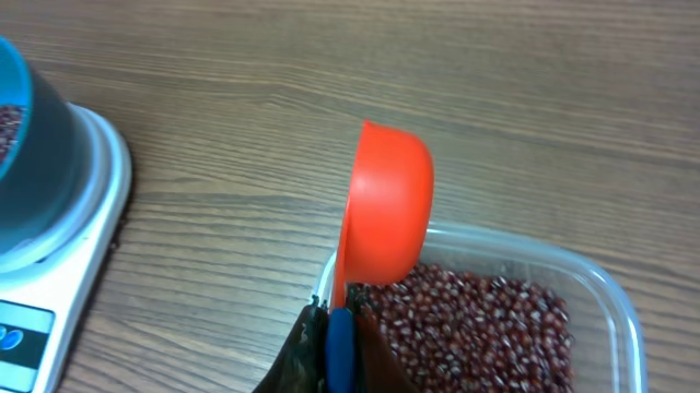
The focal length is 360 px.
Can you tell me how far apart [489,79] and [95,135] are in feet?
1.072

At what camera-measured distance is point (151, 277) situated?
0.274 meters

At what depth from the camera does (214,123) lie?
31.6 centimetres

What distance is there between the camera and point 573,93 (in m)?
0.293

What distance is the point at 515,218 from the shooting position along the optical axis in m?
0.263

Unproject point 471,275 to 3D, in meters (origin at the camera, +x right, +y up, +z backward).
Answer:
(0.080, -0.052, -0.227)

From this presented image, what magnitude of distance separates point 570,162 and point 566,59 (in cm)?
9.9

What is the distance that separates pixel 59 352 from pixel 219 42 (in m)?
0.291

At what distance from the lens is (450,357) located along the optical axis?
0.213 metres

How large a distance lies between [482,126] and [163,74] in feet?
0.981

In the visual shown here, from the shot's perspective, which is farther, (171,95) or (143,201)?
(171,95)

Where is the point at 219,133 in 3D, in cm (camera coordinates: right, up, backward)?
(-11.2, 5.4, -31.2)

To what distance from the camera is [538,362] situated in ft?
0.674

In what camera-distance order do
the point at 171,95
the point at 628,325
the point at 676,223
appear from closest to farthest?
the point at 628,325 → the point at 676,223 → the point at 171,95

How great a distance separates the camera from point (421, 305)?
0.728 ft

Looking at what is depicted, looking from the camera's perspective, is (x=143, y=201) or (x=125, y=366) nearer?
(x=125, y=366)

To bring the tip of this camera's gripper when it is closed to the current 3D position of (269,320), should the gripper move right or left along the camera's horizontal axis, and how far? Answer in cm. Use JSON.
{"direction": "left", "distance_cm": 5.6}

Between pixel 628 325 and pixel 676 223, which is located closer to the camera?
pixel 628 325

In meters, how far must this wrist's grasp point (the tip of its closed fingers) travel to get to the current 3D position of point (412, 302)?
0.137

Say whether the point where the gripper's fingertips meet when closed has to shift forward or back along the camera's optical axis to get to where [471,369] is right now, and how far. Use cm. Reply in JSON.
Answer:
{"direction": "forward", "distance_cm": 11.6}

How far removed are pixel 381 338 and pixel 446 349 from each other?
16.3 cm

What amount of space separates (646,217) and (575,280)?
4.81 inches

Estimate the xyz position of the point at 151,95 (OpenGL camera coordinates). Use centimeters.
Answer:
(-18.5, 9.4, -33.3)

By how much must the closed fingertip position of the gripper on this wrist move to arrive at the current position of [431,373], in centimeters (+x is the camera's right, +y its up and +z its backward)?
(5.0, -7.1, -11.4)

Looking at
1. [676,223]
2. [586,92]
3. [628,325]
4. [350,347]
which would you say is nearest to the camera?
[350,347]

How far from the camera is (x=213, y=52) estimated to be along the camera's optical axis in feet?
1.127

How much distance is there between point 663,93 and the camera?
0.937 ft
